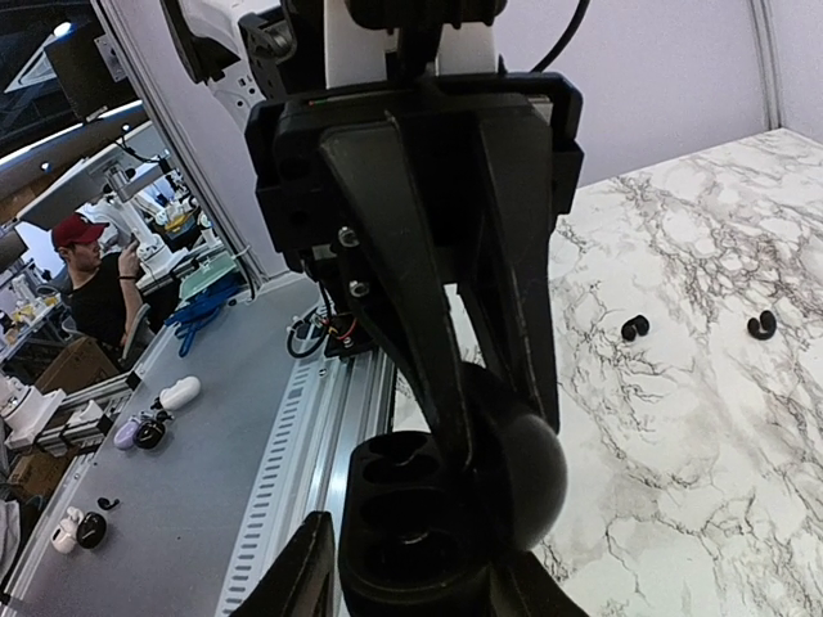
**Do you know how far the fingertips are from the black earbud near column 764, row 328? No need to be exact. Write numbers in words.**
thirty-five centimetres

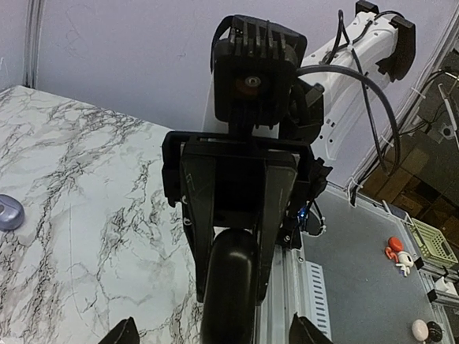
**Do you know how far the fingertips are from the small lavender-grey oval case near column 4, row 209? No need to be exact. Write numbers in words.**
thirty-five centimetres

